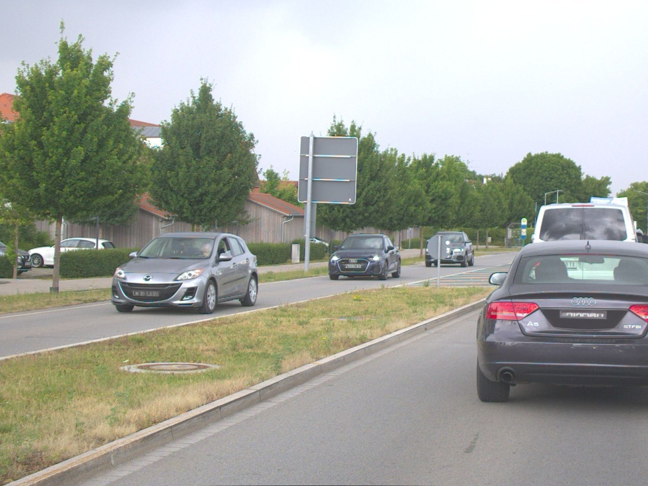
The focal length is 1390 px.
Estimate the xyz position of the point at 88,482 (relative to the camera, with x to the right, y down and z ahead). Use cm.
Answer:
(-138, 140, 816)

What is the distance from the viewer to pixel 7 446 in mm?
8844

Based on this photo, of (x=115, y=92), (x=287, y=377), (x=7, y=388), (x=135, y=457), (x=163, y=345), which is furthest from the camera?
(x=115, y=92)

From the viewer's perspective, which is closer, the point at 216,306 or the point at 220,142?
the point at 216,306

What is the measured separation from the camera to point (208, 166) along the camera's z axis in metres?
47.7

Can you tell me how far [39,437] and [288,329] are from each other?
10601 mm

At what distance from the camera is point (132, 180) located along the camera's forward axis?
36783 mm

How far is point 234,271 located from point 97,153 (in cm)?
1209

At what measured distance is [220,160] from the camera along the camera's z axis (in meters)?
48.2

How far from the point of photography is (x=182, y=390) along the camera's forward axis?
12.0 metres

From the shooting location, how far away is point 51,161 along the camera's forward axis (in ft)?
119

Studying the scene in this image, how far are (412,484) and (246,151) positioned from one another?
40.9 m

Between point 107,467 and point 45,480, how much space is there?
652 millimetres

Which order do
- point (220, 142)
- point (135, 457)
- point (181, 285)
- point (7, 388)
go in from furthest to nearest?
point (220, 142) → point (181, 285) → point (7, 388) → point (135, 457)

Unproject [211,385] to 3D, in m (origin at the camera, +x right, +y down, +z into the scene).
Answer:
(-1.00, 1.26, 12.32)

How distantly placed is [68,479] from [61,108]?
97.2 ft

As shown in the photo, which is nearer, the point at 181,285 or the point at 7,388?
the point at 7,388

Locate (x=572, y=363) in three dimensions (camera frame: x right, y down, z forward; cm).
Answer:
(192, 92, 1072)

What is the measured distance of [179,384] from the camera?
12537 millimetres

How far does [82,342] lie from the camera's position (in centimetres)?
1822

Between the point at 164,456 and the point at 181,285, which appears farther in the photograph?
the point at 181,285

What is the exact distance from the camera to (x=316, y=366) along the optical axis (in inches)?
555

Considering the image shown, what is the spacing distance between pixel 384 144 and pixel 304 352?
186ft
